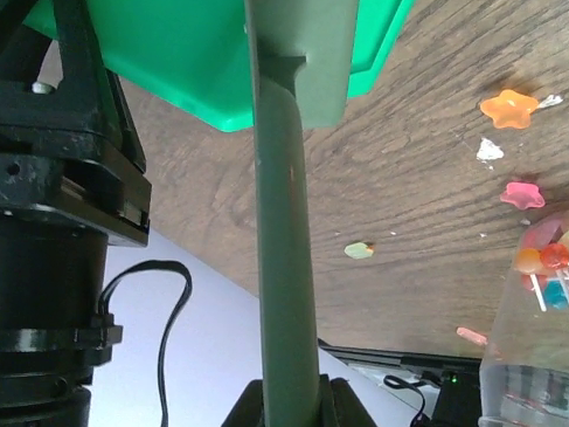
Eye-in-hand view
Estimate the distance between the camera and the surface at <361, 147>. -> 0.275 meters.
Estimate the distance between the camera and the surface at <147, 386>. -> 0.649 meters.
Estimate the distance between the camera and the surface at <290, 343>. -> 0.072 meters.
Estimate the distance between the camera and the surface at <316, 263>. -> 0.463 meters.
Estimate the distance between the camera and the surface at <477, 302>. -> 0.371 meters.
